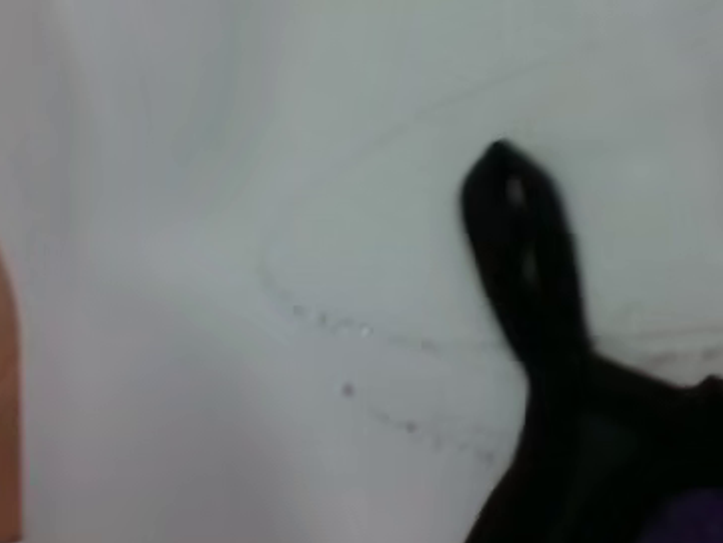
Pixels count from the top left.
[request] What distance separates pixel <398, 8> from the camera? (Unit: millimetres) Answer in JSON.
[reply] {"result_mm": 248}
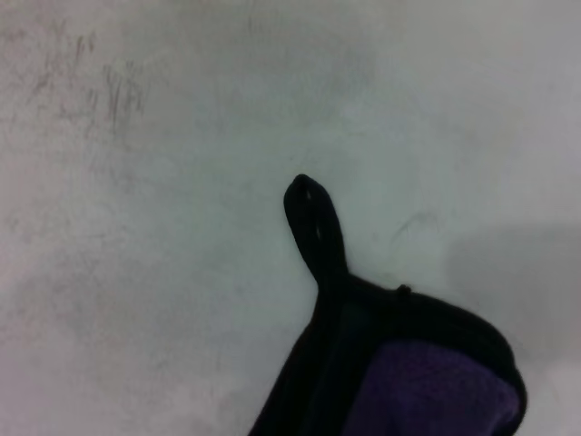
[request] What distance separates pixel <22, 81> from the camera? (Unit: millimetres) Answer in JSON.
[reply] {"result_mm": 200}
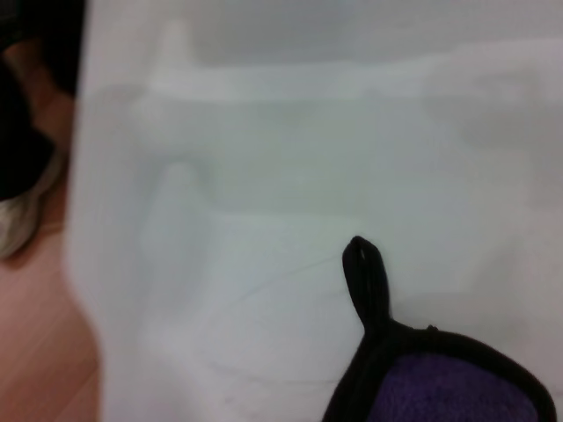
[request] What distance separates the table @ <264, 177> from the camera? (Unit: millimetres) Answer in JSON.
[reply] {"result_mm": 291}
